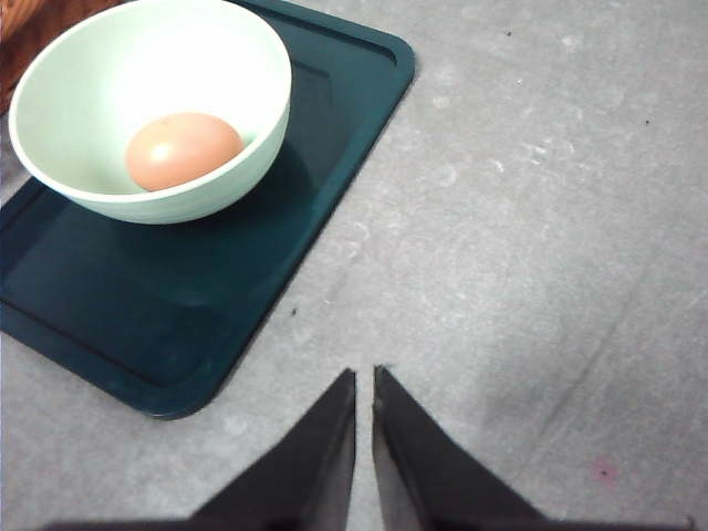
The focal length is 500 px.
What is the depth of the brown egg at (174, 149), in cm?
25.9
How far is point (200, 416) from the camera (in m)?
0.231
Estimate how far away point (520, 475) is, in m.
0.218
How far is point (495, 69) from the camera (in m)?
0.325
